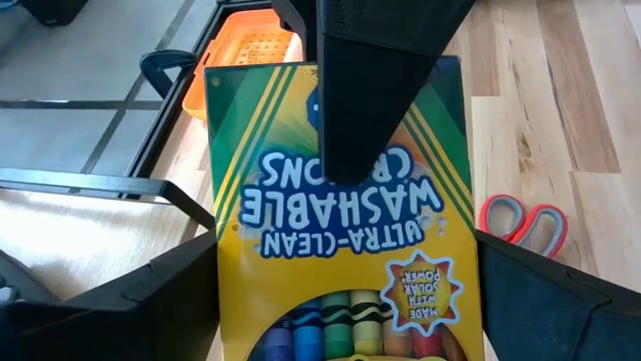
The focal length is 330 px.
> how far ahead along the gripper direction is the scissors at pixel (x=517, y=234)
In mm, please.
Close to 167 mm.
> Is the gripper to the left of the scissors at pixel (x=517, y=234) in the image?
Yes.
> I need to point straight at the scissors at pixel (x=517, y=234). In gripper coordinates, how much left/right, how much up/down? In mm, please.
You'd move 168 mm right and 89 mm down.
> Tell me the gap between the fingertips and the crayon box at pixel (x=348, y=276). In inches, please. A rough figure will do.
Approximately 1 in.
